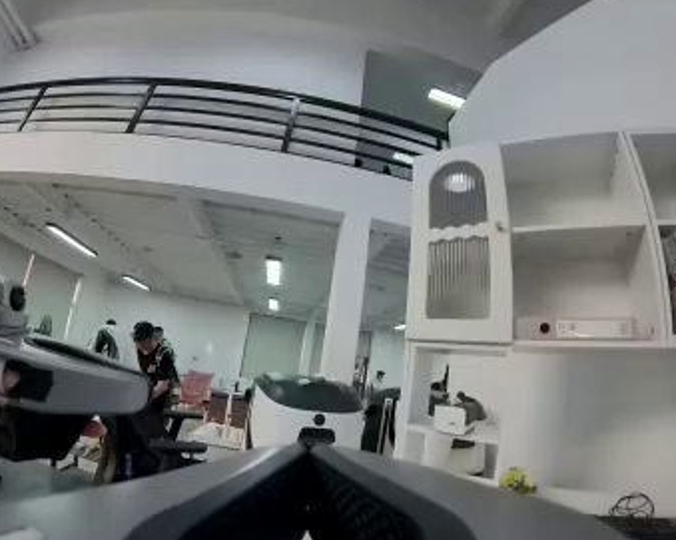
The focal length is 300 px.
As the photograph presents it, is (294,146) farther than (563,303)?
Yes

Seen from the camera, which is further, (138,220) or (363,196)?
(138,220)

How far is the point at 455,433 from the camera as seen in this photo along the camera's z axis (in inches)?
27.32

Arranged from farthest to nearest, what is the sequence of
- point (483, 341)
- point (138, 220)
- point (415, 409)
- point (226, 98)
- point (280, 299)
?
point (280, 299) → point (138, 220) → point (226, 98) → point (415, 409) → point (483, 341)

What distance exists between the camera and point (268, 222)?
3.24m

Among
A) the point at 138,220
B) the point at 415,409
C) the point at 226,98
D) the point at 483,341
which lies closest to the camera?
the point at 483,341

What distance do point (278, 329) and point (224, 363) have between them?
126.3 centimetres

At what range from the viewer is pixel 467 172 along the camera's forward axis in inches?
36.96

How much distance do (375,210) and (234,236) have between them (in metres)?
1.98

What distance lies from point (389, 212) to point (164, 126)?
2.31 meters

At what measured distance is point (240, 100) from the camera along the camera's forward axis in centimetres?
275.7

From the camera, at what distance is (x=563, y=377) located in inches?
46.04

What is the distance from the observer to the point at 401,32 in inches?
124.16

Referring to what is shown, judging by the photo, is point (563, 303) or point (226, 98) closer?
point (563, 303)

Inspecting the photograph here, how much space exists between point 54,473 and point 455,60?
602.1 centimetres

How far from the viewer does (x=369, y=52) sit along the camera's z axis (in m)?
3.40

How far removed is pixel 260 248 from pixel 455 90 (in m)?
3.38

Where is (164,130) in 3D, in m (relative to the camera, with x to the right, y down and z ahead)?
(-1.653, -1.400, 2.556)

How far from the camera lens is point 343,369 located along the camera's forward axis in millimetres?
2145

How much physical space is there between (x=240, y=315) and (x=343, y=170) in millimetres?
4050

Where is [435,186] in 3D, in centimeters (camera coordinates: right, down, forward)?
(32.6, -28.1, 98.5)

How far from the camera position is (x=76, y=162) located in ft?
6.87

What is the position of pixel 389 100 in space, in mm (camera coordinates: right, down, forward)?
(739, -2355, 3952)
